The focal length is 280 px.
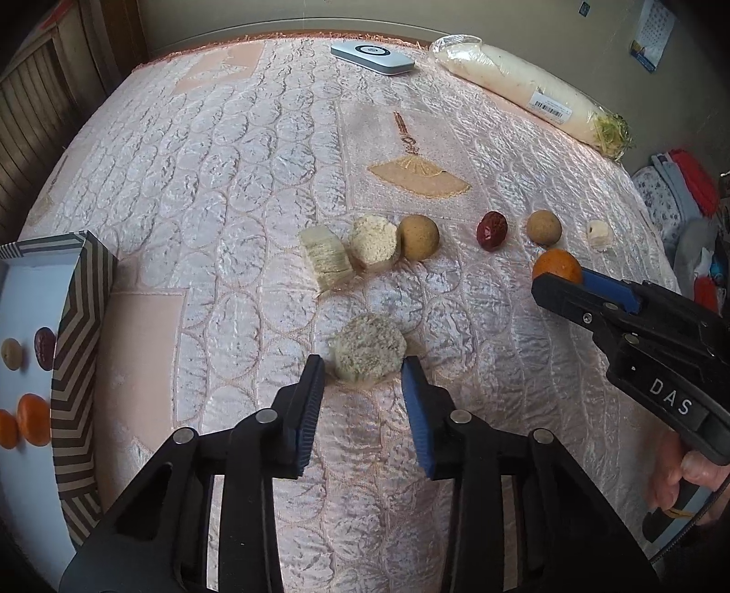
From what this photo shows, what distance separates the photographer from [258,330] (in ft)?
0.424

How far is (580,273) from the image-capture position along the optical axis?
0.125 meters

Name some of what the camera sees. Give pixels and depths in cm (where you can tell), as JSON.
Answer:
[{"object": "red date", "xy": [492, 229], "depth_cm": 15.6}, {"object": "wrapped white radish", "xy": [529, 91], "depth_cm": 22.8}, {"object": "brown round fruit", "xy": [418, 237], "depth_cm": 14.0}, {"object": "striped box", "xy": [75, 347]}]

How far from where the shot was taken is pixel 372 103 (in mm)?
213

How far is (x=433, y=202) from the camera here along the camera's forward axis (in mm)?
175

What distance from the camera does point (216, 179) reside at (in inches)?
6.27

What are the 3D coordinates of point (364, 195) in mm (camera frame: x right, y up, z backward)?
(2, 64, -168)

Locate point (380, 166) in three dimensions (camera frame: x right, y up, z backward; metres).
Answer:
(0.014, 0.091, -0.180)

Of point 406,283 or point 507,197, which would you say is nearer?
point 406,283

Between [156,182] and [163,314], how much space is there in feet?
0.355

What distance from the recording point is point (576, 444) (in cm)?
12.5

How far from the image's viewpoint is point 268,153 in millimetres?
171

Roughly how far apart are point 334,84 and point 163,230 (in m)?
0.211

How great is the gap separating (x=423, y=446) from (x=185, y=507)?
0.221 feet

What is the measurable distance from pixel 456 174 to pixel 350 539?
24.1 cm

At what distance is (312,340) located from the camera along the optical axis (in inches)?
5.19

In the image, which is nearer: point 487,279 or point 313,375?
point 313,375
